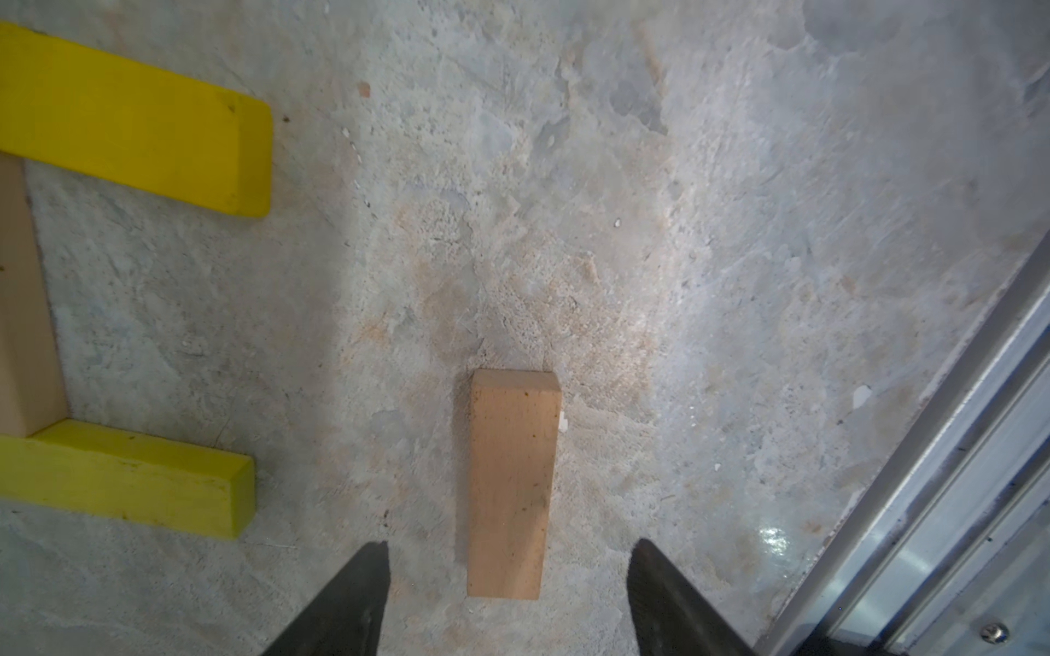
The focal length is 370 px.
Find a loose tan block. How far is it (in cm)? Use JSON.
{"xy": [512, 482], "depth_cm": 12.7}
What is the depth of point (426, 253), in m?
0.115
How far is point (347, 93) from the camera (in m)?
0.101
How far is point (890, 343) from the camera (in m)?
0.127
